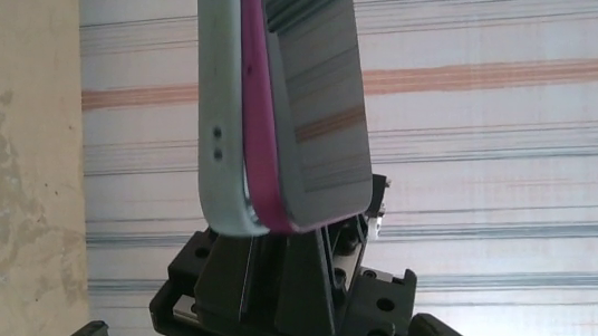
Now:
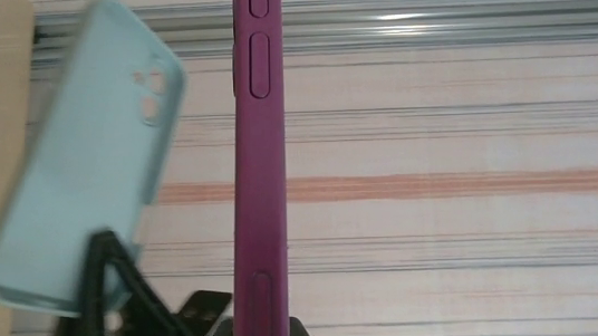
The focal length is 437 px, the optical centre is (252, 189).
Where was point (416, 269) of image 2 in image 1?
[462, 160]
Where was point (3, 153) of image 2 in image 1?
[64, 53]
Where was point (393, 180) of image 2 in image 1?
[442, 71]
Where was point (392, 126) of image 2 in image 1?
[444, 15]
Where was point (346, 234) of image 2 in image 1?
[393, 127]
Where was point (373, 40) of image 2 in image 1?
out of view
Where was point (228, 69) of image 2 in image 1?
out of view
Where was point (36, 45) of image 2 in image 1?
out of view
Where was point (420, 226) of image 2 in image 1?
[467, 117]
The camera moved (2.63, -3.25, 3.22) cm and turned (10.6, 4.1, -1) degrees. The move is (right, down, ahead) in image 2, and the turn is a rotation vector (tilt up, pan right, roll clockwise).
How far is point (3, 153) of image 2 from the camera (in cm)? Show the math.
Same point in image 1: (64, 53)
Lens distortion: small
Corrected for the turn = (64, 53) rotated by (-10.6, -4.1, 1) degrees = (36, 131)
Disparity in x = 36 - 3 = 33 px
Pixels from centre = 36 - 252 = -216 px
Depth = (focal length * move right - pixels from centre * move ahead) / disparity = (437 * 2.63 - (-216) * 3.22) / 33 = (1149.31 - (-695.52)) / 33 = 1844.83 / 33 = 55.9 cm
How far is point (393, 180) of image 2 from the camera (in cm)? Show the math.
Same point in image 1: (442, 71)
Lens distortion: small
Corrected for the turn = (442, 71) rotated by (-10.6, -4.1, 1) degrees = (402, 159)
Disparity in y = 159 - 180 = -21 px
Pixels from centre = 159 - 189 = -30 px
Depth = (focal length * move down - pixels from centre * move ahead) / disparity = (437 * (-3.25) - (-30) * 3.22) / (-21) = (-1420.25 - (-96.6)) / (-21) = -1323.65 / (-21) = 63.0 cm
